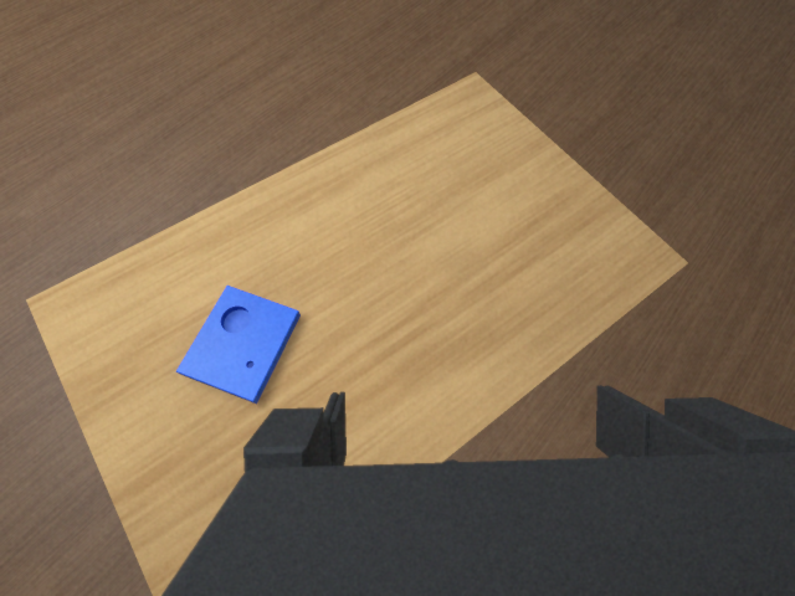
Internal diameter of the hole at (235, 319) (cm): 1.8 cm
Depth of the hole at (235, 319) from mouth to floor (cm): 0.6 cm
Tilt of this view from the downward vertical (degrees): 24 degrees
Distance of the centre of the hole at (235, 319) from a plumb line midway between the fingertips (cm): 14.7 cm
